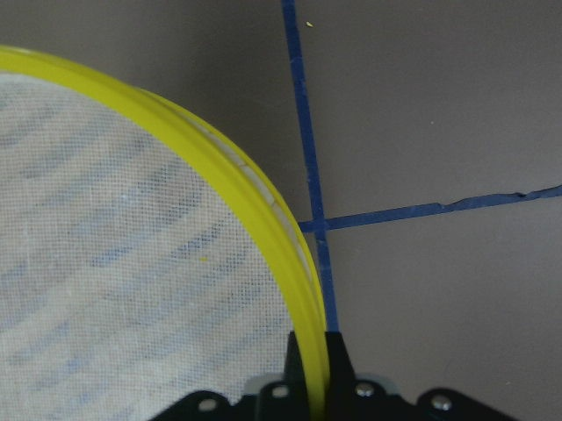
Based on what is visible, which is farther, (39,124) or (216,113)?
(216,113)

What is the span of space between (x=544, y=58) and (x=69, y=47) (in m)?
0.374

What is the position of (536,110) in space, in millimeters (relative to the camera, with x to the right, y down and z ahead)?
(208, -82, 332)

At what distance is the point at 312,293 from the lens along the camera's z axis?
4.23 inches

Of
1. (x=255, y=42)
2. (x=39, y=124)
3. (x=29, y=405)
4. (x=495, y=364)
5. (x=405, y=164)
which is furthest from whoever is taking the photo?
(x=495, y=364)

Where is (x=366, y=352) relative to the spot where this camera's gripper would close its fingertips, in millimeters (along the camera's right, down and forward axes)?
(65, 72, 213)

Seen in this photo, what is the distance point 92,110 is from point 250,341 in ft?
0.319

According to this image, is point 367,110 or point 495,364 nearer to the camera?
point 367,110

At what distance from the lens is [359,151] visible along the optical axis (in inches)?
13.23

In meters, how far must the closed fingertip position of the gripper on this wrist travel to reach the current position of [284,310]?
0.032

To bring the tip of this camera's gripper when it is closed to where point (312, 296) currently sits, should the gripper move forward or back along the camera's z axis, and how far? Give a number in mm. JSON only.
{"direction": "back", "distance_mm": 53}

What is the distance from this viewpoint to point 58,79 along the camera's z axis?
96 millimetres

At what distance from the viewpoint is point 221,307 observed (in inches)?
5.96

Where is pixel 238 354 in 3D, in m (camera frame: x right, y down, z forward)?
(-0.016, 0.053, 0.150)

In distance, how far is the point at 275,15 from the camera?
0.313m

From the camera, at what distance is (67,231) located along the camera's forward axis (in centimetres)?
15.5

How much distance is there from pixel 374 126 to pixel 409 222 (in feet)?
0.286

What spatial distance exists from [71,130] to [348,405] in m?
0.124

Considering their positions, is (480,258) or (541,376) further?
(541,376)

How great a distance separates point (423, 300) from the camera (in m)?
0.364

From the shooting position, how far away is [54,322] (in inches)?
6.34

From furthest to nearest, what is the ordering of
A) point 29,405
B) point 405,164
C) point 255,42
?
point 405,164, point 255,42, point 29,405

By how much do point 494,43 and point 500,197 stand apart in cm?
12.5

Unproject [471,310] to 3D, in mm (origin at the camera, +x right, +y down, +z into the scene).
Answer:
(170, 91, 368)

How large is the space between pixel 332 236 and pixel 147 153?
23.1 cm

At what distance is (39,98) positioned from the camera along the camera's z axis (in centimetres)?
13.4

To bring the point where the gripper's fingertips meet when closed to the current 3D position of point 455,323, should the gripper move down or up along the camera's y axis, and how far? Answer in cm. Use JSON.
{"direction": "down", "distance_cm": 4.5}
